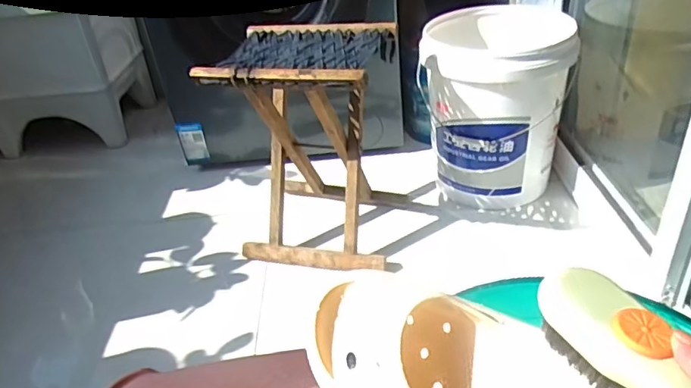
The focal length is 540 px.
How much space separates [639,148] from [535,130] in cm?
22.7

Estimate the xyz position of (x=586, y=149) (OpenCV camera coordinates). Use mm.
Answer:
(536, -98, 1197)

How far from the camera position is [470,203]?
4.000 ft

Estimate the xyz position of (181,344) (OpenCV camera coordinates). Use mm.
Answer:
(-297, 272, 975)

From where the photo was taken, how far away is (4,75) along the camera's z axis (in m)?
1.606

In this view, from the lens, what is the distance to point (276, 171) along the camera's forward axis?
111.4cm

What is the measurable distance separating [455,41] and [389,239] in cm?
51.5

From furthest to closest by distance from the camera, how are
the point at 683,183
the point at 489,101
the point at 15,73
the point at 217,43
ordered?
the point at 15,73 > the point at 217,43 > the point at 489,101 > the point at 683,183

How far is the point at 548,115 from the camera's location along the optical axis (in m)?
1.105

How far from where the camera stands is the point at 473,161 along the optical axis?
1.178 metres

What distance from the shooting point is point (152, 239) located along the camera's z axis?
1250mm

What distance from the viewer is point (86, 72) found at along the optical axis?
61.60 inches

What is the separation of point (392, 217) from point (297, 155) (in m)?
0.262

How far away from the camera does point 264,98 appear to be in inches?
38.23

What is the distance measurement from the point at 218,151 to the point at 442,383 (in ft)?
4.058

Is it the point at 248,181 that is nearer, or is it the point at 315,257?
the point at 315,257

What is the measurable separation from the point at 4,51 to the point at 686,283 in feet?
5.830

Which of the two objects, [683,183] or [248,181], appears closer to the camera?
[683,183]

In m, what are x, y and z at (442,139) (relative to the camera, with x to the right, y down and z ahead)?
(0.213, -0.120, 1.179)

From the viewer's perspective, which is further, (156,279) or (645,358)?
(156,279)

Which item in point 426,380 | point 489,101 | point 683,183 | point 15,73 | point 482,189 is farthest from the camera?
point 15,73

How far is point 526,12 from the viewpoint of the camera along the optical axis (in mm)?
1217

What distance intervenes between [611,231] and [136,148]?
1.314m
